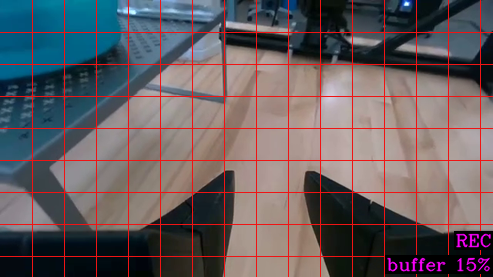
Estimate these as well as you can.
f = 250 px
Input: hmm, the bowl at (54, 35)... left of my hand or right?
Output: left
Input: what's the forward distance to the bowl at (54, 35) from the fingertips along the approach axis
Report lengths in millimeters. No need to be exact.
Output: 74
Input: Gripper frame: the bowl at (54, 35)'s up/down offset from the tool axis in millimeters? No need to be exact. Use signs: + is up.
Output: 65
